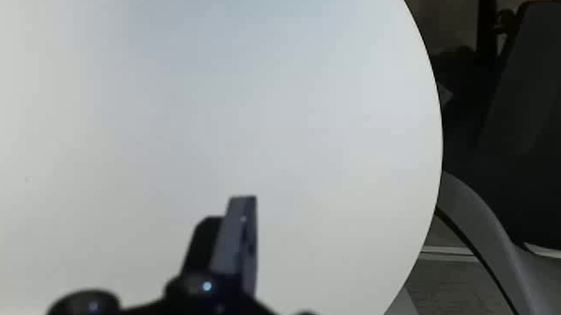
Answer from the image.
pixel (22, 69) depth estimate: 0.63 meters
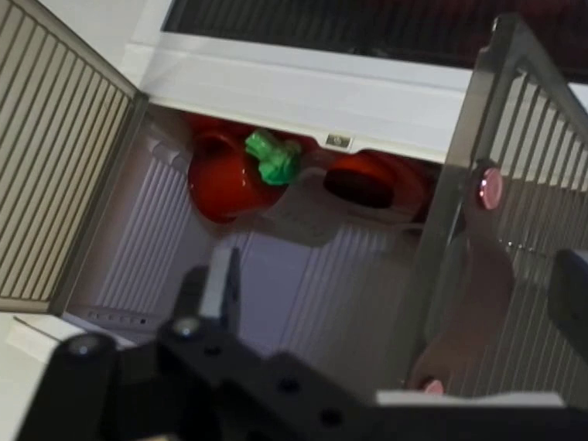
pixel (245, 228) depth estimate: 0.74 meters
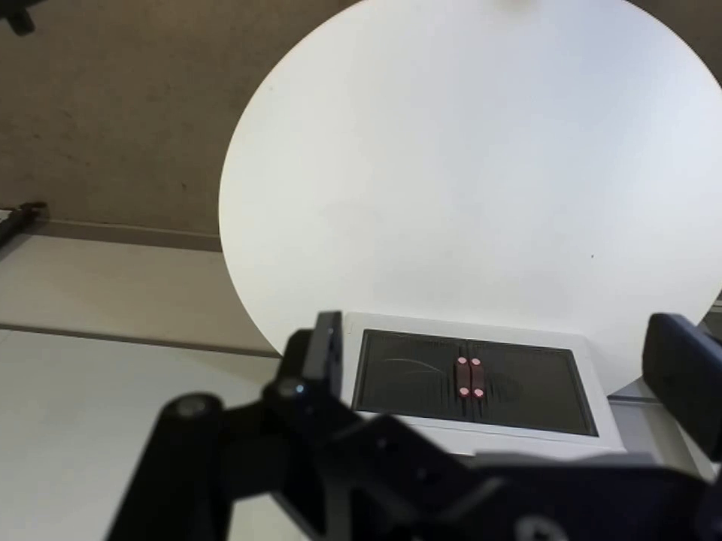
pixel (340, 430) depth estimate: 0.10 meters
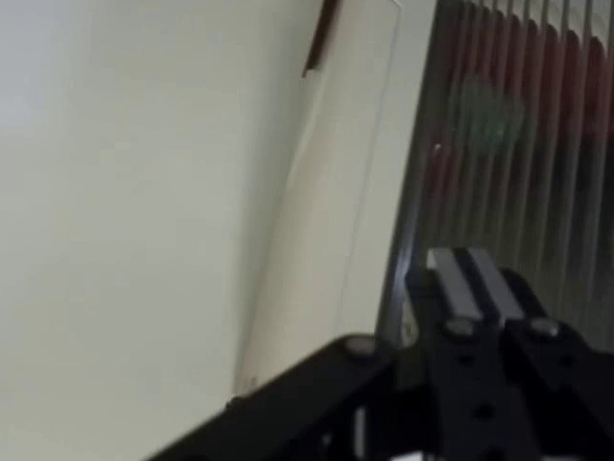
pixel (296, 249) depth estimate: 0.30 meters
